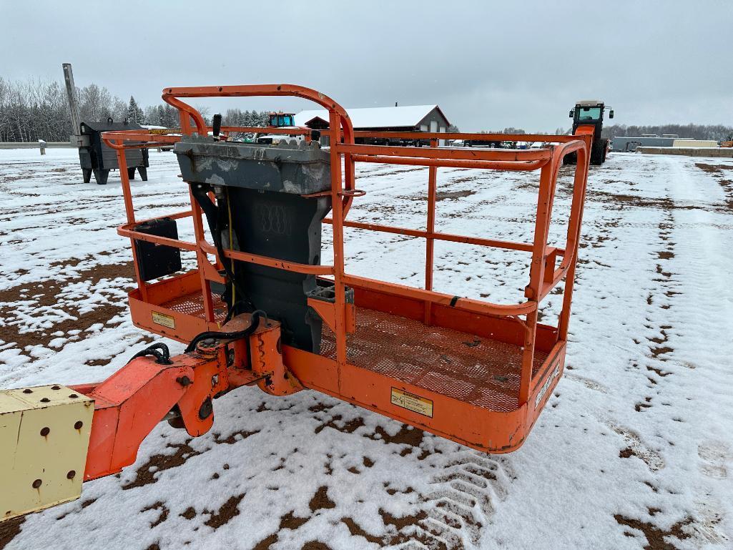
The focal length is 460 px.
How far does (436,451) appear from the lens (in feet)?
9.68

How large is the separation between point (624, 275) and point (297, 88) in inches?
227

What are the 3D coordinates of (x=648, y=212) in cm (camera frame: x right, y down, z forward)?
(696, -154, 1135)

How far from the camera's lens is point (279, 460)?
2.81m

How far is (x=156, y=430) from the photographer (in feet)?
10.2

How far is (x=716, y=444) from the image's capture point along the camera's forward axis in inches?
118

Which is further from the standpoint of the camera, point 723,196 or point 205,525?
point 723,196

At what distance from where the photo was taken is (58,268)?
650 cm

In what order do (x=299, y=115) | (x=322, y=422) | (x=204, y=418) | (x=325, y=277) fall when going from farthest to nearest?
(x=299, y=115) → (x=325, y=277) → (x=322, y=422) → (x=204, y=418)

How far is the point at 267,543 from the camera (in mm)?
2254

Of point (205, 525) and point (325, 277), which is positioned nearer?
point (205, 525)

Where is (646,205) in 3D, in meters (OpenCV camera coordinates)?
(7.53, -1.87, 12.38)

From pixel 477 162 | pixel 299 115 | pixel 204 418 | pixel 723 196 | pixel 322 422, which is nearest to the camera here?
pixel 477 162

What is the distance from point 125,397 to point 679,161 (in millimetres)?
35626

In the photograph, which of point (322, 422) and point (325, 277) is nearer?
point (322, 422)

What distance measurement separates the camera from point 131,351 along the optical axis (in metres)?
4.15

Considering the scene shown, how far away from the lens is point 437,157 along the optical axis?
2.24m

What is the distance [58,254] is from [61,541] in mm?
6161

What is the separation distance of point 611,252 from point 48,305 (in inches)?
320

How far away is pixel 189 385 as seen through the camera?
7.88 ft

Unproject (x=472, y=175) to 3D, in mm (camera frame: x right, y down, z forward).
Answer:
(4692, -4407, 20359)

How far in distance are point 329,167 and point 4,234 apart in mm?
8452

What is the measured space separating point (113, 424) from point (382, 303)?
261 cm
